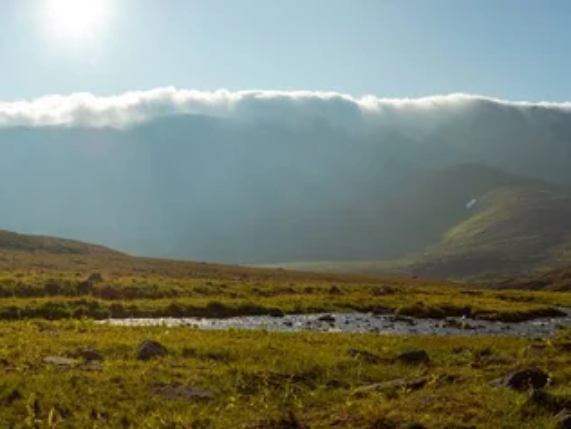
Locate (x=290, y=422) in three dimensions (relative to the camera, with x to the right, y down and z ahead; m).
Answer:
(0.13, 5.35, 18.84)

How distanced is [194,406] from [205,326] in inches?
1136

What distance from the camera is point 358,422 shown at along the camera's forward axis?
1911 centimetres

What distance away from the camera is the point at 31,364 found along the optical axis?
27791 mm

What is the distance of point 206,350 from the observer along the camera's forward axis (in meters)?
33.1

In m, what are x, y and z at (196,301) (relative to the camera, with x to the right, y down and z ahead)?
(-7.55, 7.41, 63.18)

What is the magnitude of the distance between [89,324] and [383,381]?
70.6ft

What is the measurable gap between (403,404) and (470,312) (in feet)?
170

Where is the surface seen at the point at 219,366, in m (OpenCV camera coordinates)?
(-2.58, 6.03, 29.31)

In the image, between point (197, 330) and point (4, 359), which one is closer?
point (4, 359)

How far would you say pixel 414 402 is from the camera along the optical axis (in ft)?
67.5

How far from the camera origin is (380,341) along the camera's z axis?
42.2m

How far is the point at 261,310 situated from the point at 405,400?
4286 centimetres

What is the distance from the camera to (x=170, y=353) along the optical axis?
3189 centimetres

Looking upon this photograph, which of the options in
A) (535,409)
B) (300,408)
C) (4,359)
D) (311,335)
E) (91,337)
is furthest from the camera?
(311,335)

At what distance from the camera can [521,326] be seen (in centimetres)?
6095

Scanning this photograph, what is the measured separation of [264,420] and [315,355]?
13502 mm

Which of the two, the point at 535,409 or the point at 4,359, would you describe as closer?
the point at 535,409

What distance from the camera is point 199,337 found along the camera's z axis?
3851cm

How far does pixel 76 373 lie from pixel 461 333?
33613 millimetres

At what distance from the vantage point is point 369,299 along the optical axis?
249ft

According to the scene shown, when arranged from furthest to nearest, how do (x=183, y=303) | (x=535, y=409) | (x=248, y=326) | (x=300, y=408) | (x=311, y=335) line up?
1. (x=183, y=303)
2. (x=248, y=326)
3. (x=311, y=335)
4. (x=300, y=408)
5. (x=535, y=409)

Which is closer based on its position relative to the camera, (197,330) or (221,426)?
(221,426)
